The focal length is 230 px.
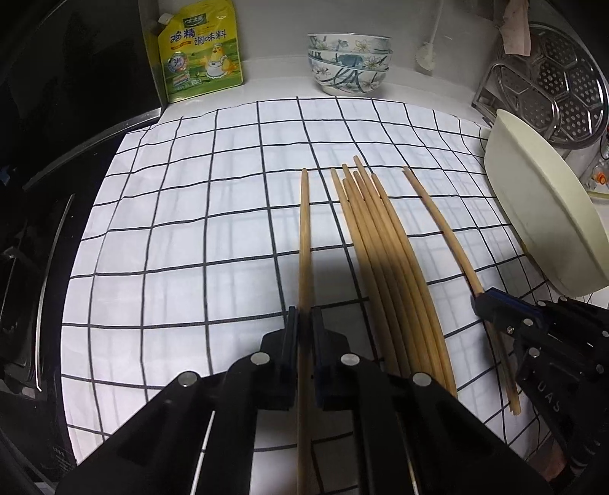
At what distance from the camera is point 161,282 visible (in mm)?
135

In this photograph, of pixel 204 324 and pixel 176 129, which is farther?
pixel 176 129

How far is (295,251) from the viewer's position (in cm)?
15.4

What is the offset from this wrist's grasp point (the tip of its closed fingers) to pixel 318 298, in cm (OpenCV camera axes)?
(0.9, -0.9, 0.9)

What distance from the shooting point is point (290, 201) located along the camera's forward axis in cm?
17.3

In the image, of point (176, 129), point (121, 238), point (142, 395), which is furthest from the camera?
point (176, 129)

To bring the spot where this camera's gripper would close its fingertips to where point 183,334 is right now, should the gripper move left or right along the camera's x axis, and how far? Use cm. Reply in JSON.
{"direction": "left", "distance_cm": 7.2}

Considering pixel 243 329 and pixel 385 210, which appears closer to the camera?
pixel 243 329

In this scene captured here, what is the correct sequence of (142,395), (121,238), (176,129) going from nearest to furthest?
(142,395) → (121,238) → (176,129)

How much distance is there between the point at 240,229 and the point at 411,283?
0.403ft

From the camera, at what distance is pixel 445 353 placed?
11.8 centimetres

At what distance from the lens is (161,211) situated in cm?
16.2

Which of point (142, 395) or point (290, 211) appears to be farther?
point (290, 211)

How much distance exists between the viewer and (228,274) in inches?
5.61

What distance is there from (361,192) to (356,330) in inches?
4.32

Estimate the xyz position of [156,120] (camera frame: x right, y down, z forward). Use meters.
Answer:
(-0.216, -0.198, 0.248)

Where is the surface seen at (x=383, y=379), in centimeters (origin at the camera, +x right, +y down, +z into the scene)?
(2.6, 4.0, 6.4)

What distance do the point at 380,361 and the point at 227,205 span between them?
0.499 feet

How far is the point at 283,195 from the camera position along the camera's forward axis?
0.578 feet

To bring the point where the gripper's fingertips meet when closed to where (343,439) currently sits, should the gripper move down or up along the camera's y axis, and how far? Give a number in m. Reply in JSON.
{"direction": "down", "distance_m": 0.068}

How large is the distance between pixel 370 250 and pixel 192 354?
13.1 centimetres

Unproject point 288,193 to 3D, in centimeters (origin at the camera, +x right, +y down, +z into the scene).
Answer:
(-1.2, -4.9, 17.8)

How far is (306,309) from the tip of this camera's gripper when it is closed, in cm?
0.5

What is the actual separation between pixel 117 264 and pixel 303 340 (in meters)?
0.146

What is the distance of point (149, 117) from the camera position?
248 mm

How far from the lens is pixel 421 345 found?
12.2cm

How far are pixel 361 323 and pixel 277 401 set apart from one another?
0.268ft
